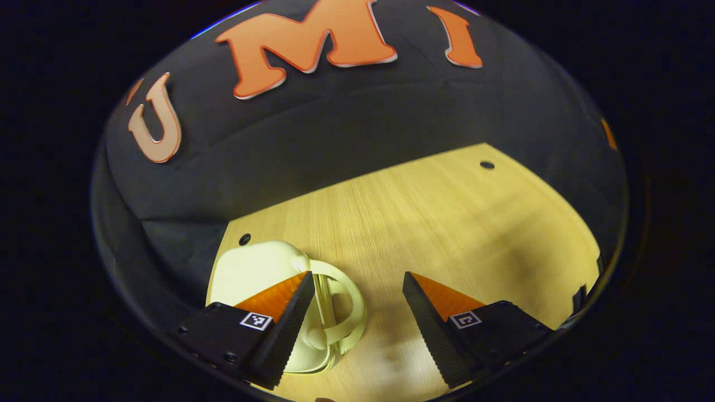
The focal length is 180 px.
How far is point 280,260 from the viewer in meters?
0.217

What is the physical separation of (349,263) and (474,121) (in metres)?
0.543

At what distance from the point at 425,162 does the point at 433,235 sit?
10.13 inches

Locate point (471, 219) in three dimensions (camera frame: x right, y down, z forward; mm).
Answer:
(225, 31, 298)

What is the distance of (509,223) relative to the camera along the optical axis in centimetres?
26.2

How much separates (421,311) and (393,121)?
396mm

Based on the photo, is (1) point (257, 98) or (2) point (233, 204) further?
(2) point (233, 204)

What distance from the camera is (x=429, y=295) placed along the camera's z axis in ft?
0.330

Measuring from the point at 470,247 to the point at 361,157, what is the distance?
332 mm

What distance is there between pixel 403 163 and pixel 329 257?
33.6 cm

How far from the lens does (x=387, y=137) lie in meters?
0.390

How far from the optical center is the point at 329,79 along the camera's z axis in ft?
0.821

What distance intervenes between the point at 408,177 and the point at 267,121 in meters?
0.360

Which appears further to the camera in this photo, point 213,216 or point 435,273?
point 213,216

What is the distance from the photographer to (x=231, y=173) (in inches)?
14.10

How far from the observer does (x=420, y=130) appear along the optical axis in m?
0.388

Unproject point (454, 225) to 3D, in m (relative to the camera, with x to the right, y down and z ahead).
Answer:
(0.187, 0.042, 0.302)

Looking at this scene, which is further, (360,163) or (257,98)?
(360,163)

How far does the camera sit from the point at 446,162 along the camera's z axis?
0.437 m

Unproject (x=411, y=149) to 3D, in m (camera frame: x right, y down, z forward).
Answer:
(0.143, -0.167, 0.431)

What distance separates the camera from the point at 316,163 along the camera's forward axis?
1.360ft
